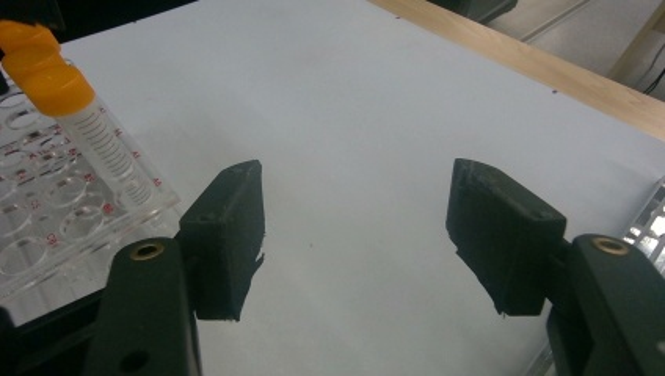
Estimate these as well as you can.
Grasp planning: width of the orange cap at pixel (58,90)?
Roughly 2.2 cm.
